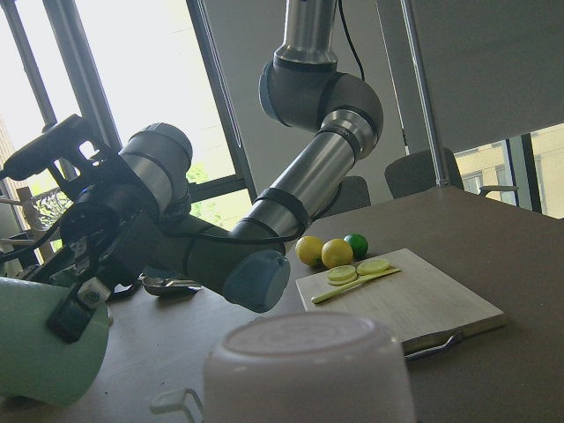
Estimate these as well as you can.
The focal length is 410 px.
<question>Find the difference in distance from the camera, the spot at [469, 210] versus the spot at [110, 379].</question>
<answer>Roughly 0.358 m</answer>
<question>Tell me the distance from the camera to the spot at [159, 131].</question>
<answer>Roughly 0.440 m</answer>
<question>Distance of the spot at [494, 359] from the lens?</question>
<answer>Roughly 0.465 m</answer>
